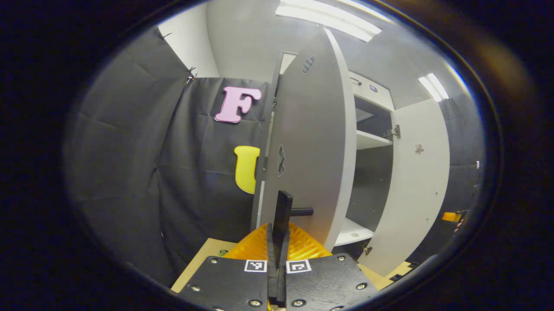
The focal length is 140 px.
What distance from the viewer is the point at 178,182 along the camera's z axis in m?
0.65

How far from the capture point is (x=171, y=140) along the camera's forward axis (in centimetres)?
66.0

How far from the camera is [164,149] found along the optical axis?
2.114 ft

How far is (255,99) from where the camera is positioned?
78.6 cm

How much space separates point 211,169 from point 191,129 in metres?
0.30

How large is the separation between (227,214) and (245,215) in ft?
0.35

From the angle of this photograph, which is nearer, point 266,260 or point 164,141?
point 266,260

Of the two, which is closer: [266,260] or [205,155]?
[266,260]

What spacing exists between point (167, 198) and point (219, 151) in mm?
487

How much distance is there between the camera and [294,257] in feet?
0.25

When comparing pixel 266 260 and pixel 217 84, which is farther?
pixel 217 84

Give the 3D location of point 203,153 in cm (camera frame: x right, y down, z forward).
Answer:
(-40.7, -2.8, 70.3)

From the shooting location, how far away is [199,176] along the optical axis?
68.8 centimetres

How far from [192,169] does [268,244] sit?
2.450 ft

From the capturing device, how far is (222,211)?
0.70 meters

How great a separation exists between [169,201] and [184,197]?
0.422ft

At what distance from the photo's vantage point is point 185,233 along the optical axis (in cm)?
62.7

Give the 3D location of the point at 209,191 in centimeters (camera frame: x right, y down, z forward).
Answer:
(-37.4, 22.0, 69.3)

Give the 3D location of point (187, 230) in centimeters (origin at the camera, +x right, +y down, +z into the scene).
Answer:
(-56.5, 53.5, 63.4)

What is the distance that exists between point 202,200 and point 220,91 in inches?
30.13

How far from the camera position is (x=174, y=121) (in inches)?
26.41
